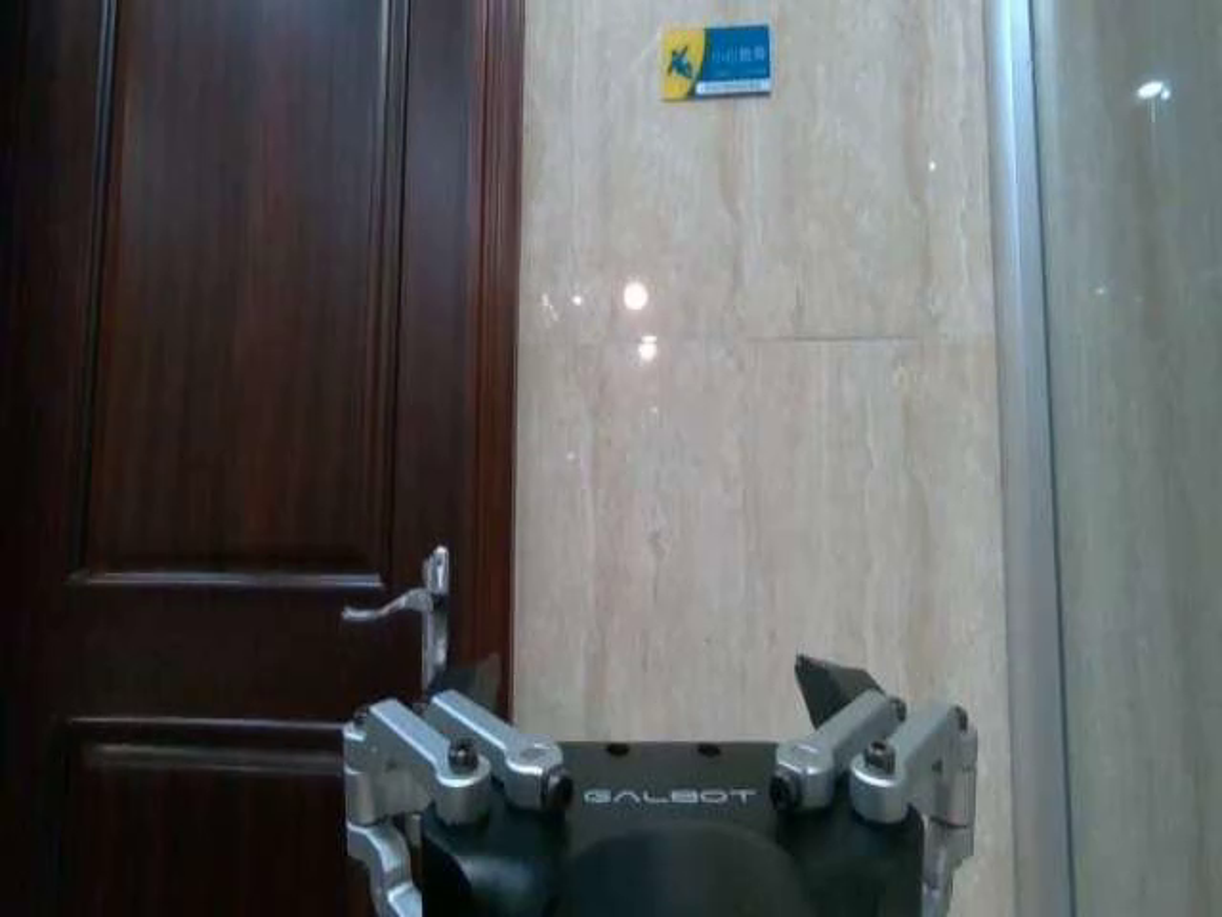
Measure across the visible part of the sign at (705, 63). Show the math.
True size ≈ 11.9 cm
Opposite edges: (663, 65), (770, 60)
Size in the image = √((770 - 663)² + (65 - 60)²) = 107 px
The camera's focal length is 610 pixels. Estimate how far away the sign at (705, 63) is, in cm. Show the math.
Depth = focal length × true size / size in the image = 610 × 11.9 / 107 = 67.8 cm
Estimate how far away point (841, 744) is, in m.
0.134
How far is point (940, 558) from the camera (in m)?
0.619
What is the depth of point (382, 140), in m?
0.812
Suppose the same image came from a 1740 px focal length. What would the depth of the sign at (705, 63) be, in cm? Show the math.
Depth = focal length × true size / size in the image = 1740 × 11.9 / 107 = 193.5 cm
